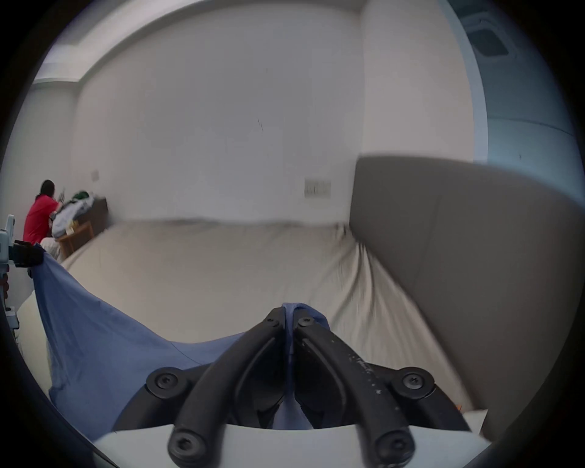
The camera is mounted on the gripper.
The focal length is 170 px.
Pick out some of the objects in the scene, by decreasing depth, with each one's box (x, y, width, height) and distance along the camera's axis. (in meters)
white wall socket: [304, 179, 27, 19], 1.126 m
beige bed sheet: [18, 221, 455, 190], 0.580 m

